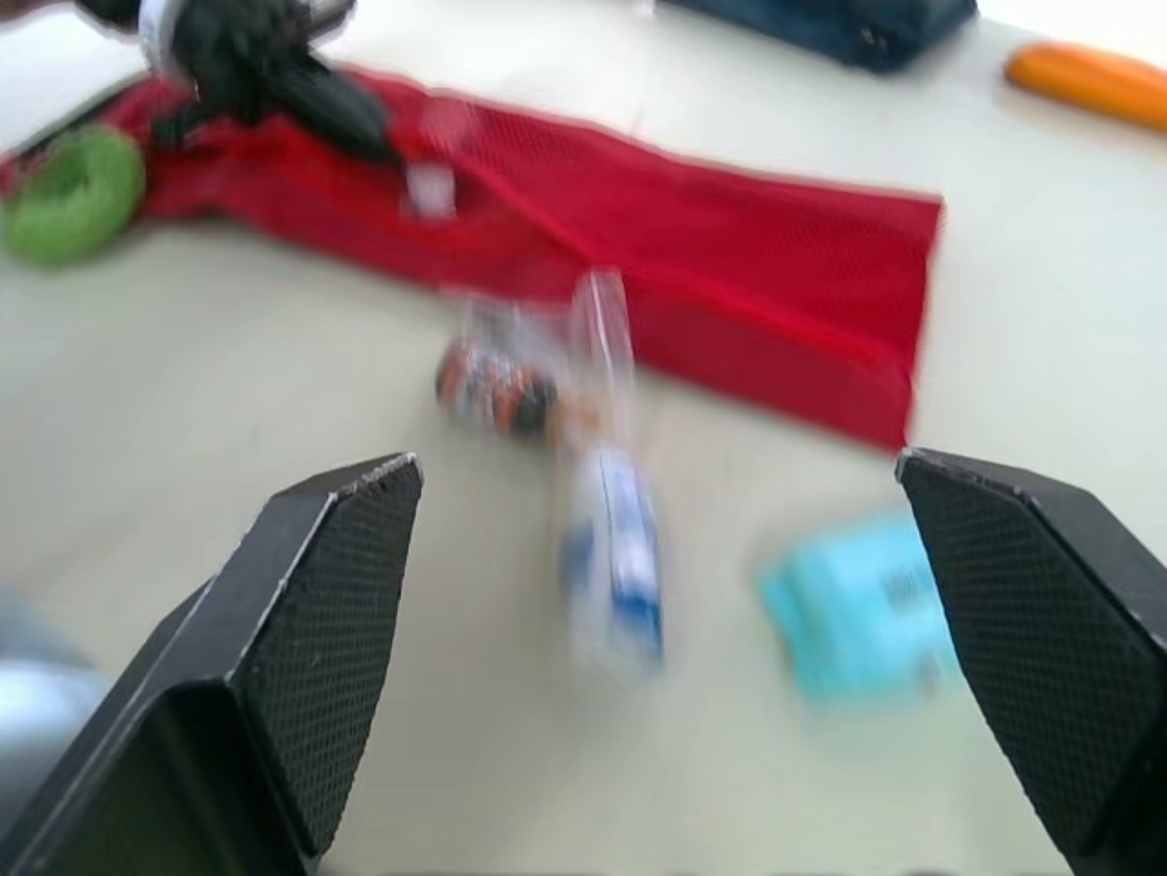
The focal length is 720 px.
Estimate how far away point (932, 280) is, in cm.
33.8
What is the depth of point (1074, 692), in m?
0.066
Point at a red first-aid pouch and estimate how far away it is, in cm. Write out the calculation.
Location: (779, 291)
Edge pixels: (149, 153), (919, 324)
Apparent size = √((919 − 149)² + (324 − 153)²) = 789 px
Real size ≈ 37.6 cm
Distance = focal length × real size ÷ apparent size = 720 × 37.6 ÷ 789 = 34.3 cm
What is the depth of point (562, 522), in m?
0.243
